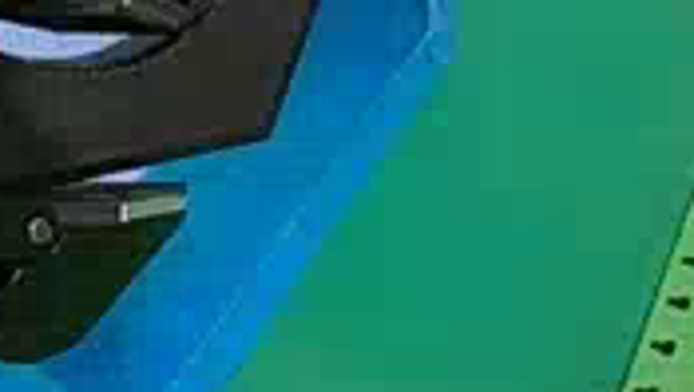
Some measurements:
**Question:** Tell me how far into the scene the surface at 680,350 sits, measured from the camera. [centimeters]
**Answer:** Somewhere near 77.2 cm.

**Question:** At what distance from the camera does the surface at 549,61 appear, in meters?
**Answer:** 0.646 m from the camera.

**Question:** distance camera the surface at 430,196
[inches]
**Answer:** Approximately 21.8 in.

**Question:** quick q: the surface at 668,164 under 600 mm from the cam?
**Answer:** No

